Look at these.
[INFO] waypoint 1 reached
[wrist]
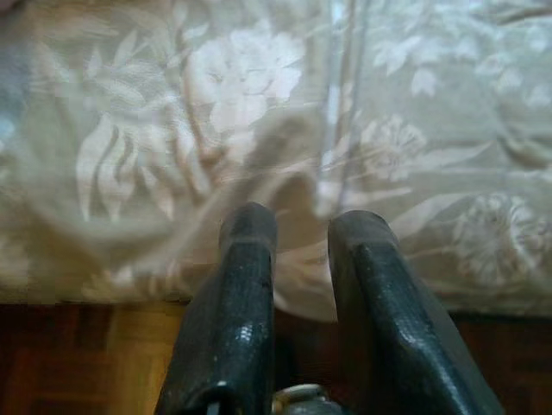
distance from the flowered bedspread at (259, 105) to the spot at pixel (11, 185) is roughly 207 mm
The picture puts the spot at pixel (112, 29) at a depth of 309 mm.
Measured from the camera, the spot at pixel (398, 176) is 286 mm away.
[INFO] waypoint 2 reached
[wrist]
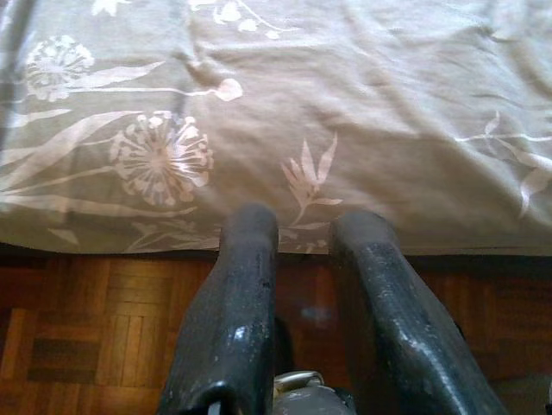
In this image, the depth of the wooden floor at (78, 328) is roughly 665 mm.
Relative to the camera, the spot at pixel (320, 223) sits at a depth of 304 mm.
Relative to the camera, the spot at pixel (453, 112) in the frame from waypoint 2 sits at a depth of 280 mm.
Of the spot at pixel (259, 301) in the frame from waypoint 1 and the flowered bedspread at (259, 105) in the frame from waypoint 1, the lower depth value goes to the spot at pixel (259, 301) in the frame from waypoint 1.
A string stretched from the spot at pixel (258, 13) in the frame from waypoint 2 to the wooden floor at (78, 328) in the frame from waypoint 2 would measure 654 mm.
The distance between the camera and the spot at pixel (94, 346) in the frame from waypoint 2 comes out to 661 mm.
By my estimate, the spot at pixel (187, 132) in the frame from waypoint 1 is 284 mm from the camera.
